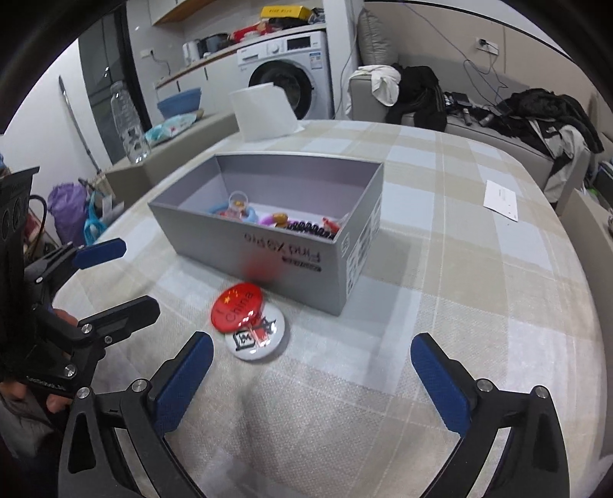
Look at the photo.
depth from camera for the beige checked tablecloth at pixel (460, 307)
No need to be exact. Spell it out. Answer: six inches
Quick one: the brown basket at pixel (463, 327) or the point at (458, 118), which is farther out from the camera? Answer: brown basket not found
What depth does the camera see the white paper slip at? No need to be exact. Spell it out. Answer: nine inches
